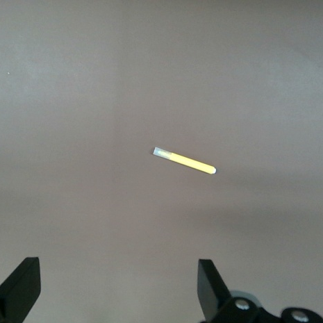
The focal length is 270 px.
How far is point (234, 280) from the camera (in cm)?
60.5
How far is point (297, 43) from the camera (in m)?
0.496
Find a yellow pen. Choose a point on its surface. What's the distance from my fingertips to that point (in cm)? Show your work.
Where the fingertips would meet: at (121, 265), depth ≈ 16.4 cm
Yellow pen: at (184, 162), depth ≈ 54.5 cm
Ahead = object depth - fingertip depth = 54.5 - 16.4 = 38.1 cm
Right of the fingertips ≈ 10.2 cm
Down from the fingertips ≈ -7.1 cm
Straight-line distance = sqrt(ahead^2 + right^2 + down^2) = sqrt(38.1^2 + 10.2^2 + (-7.1)^2) = 40.1 cm
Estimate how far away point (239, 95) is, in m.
0.519
